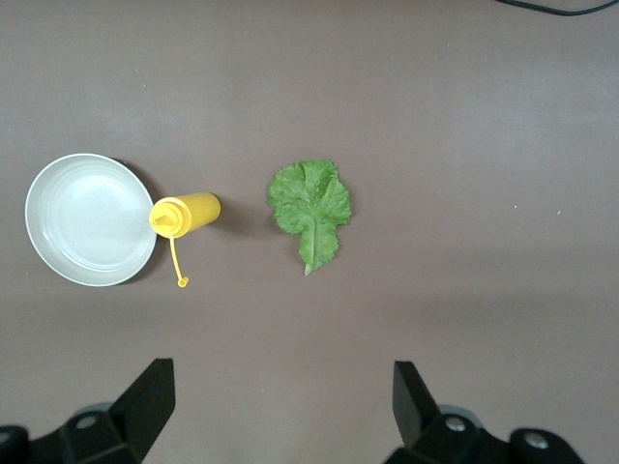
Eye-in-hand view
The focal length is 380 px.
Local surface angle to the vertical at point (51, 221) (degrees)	72
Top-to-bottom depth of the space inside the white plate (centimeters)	1.9
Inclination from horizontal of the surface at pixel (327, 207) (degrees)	5
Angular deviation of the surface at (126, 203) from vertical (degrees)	87
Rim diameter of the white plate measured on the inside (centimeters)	18.4
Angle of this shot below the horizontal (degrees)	80
